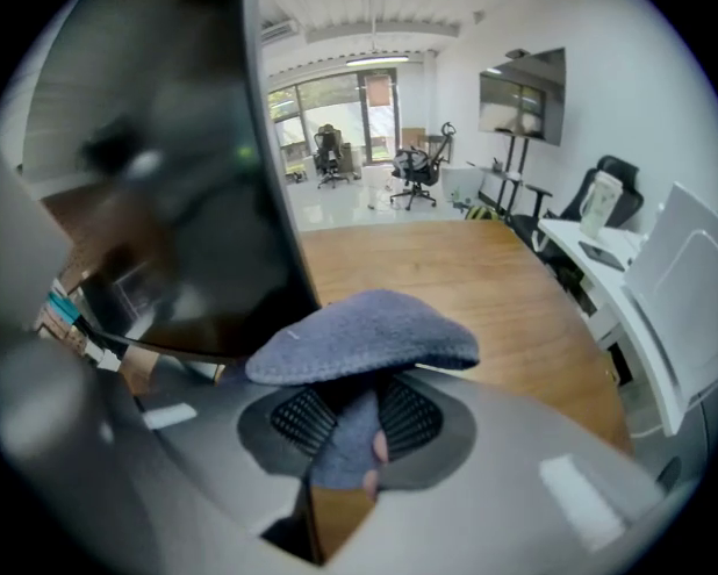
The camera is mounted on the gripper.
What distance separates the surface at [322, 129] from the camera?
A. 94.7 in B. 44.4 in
A
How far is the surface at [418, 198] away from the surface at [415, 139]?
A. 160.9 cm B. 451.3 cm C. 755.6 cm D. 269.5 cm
D
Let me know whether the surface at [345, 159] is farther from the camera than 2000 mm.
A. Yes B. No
A
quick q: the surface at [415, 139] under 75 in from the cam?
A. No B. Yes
A
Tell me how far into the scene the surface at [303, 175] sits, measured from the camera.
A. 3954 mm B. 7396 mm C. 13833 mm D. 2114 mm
A
